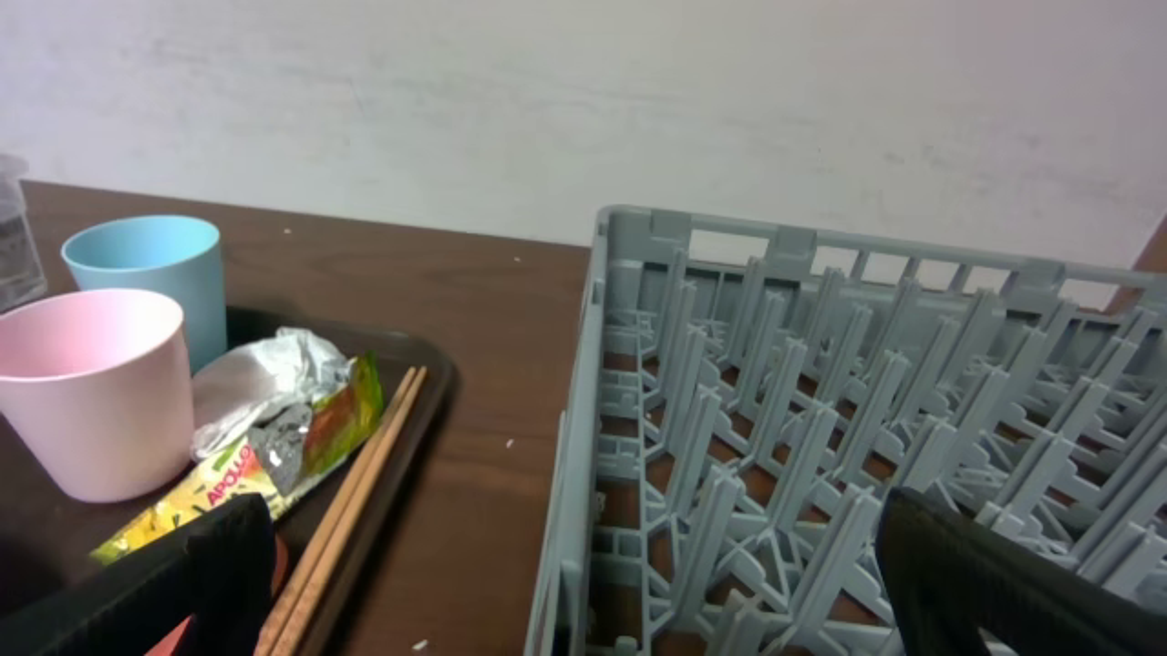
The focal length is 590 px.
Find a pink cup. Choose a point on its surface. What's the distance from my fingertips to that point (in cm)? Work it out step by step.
Where the fingertips would meet: at (576, 542), depth ≈ 9.5 cm
Pink cup: at (106, 338), depth ≈ 28.5 cm
Ahead = object depth - fingertip depth = 28.5 - 9.5 = 19.0 cm
Right of the fingertips ≈ -22.9 cm
Down from the fingertips ≈ -2.9 cm
Distance = sqrt(ahead^2 + right^2 + down^2) = sqrt(19.0^2 + (-22.9)^2 + (-2.9)^2) = 29.9 cm
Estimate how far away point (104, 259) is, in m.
0.34
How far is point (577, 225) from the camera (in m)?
0.60
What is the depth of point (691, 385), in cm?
31.4
